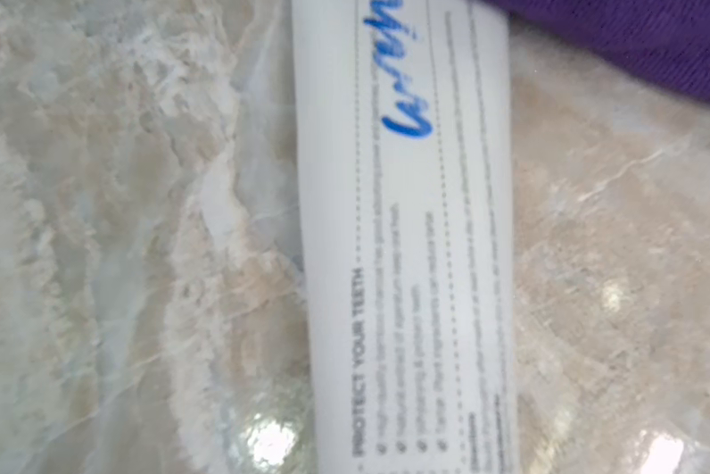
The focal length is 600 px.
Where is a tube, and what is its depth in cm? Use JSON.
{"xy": [402, 81], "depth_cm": 11.2}
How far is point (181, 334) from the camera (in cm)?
10.7
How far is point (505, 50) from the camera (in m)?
0.12
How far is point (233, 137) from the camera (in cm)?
11.7
